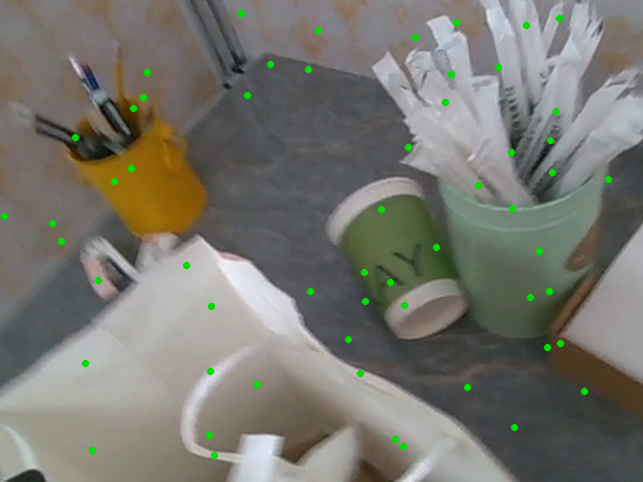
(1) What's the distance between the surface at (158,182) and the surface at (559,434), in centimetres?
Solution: 42.3 centimetres.
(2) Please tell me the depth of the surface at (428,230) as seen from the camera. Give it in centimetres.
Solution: 49.3 centimetres.
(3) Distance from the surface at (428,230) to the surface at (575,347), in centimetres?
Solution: 14.2 centimetres.
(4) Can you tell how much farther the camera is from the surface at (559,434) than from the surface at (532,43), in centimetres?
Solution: 5.9 centimetres.
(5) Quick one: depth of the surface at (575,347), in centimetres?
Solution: 41.8 centimetres.
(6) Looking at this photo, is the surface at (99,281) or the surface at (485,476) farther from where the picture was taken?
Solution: The surface at (99,281).
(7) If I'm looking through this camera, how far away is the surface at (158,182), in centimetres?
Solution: 61.6 centimetres.
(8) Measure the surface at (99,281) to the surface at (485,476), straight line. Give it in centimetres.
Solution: 49.9 centimetres.
